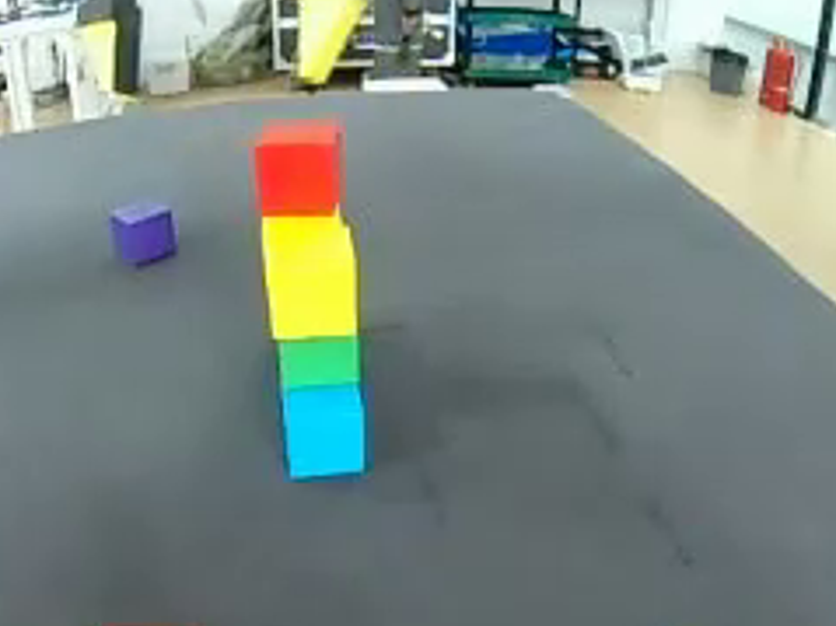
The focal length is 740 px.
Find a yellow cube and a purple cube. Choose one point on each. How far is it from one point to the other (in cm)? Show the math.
Yellow cube: at (306, 250), depth: about 25.6 cm
Purple cube: at (145, 232), depth: about 42.7 cm
Gap across the image: about 13.6 cm
Depth gap = 42.7 - 25.6 = 17.1 cm
Distance = sqrt(gap across the image^2 + depth gap^2) = sqrt(13.6^2 + 17.1^2) = 21.8 cm
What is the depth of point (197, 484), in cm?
28.5
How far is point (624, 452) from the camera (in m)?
0.307
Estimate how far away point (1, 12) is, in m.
1.938
